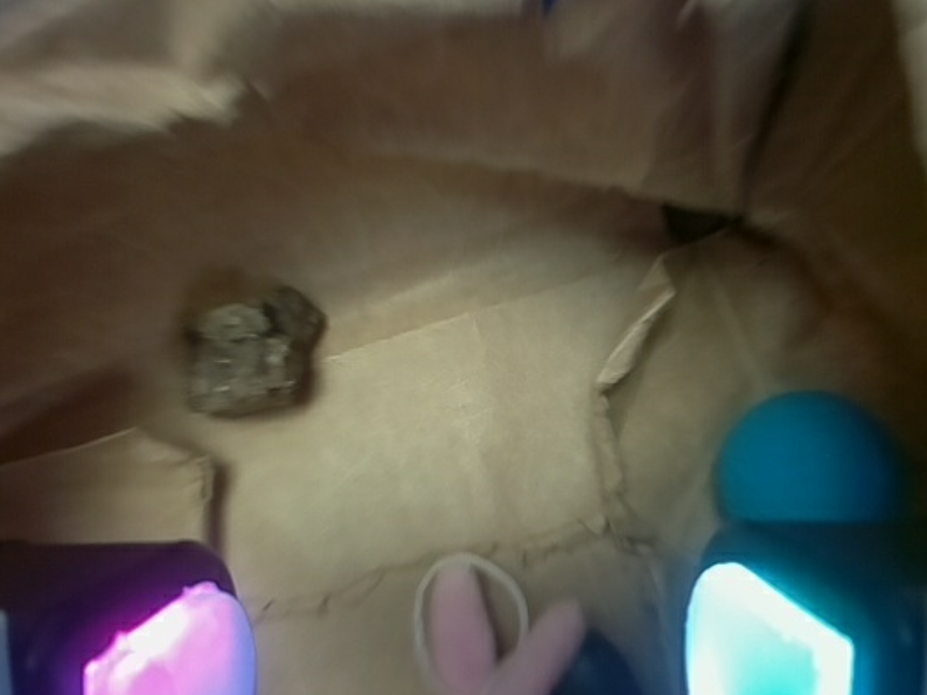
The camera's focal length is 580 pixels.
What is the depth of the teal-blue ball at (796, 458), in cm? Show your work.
Actual span ≈ 3.7 cm
Edge pixels: (720, 458), (901, 458)
Span in the image = 901 − 720 = 181 px
Distance = focal length × actual span / span in the image = 580 × 3.7 / 181 = 11.9 cm
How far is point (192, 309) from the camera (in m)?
0.151
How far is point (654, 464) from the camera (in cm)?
14.6
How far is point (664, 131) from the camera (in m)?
0.096
